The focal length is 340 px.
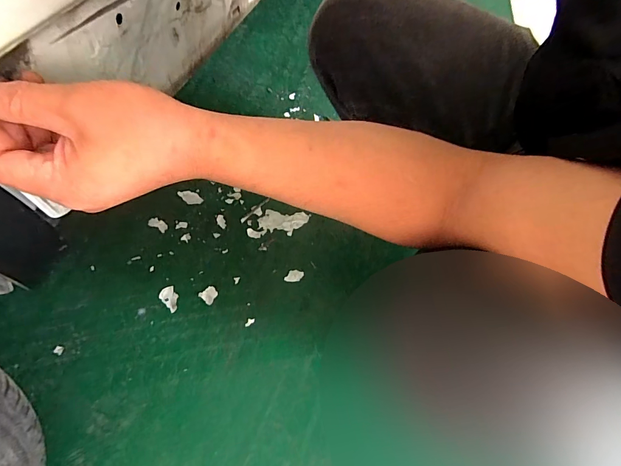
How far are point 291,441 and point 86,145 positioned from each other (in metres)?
0.52

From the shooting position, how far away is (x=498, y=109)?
1.360 ft

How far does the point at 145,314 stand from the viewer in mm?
622

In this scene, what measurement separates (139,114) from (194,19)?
11.30 inches

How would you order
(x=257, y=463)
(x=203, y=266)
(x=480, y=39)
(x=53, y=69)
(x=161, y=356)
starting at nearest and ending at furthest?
(x=53, y=69), (x=480, y=39), (x=257, y=463), (x=161, y=356), (x=203, y=266)

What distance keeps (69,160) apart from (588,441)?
3.097 ft

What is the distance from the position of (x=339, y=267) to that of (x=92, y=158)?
1.712ft

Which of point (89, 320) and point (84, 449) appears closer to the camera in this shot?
point (84, 449)

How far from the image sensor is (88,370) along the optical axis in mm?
577

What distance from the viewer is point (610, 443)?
26.05 inches

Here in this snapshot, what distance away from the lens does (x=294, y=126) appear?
0.876 ft

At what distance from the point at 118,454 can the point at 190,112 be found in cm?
55.5

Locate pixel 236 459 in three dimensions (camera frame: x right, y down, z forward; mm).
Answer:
(-113, 347, 524)

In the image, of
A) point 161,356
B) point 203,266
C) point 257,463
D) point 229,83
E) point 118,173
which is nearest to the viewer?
point 118,173

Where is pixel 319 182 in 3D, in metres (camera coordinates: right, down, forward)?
(0.007, -0.038, 0.261)

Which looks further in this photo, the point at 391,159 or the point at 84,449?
the point at 84,449

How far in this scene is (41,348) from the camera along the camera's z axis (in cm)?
59.1

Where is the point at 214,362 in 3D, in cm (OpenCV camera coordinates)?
(-16.6, 22.4, 59.3)

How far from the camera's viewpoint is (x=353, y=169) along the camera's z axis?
0.877ft

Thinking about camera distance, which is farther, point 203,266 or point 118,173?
point 203,266

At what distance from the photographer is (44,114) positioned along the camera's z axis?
20.0cm

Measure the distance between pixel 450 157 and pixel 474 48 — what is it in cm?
19.6

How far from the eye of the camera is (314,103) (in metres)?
0.88
